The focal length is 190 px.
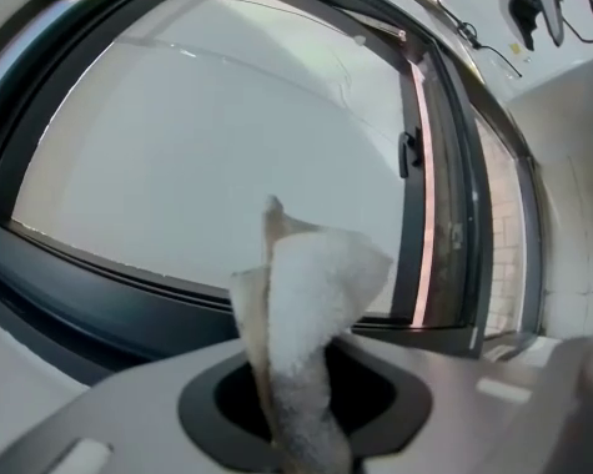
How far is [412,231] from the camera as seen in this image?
33.3 centimetres

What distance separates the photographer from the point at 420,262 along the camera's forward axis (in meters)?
0.311

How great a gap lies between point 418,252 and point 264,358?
343 mm

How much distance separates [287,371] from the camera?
7.2cm

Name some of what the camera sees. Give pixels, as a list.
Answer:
- white cloth (307,337)

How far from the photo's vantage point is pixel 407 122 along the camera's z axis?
1.283 feet

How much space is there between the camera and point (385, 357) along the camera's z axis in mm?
68

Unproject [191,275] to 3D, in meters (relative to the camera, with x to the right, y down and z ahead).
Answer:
(-0.127, 0.046, 0.208)

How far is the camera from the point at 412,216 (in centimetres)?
33.9

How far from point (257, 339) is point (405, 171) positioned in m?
0.422

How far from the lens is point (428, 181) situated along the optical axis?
0.329m

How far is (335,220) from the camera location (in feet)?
0.938

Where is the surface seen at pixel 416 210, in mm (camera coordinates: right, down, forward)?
(235, -53, 336)
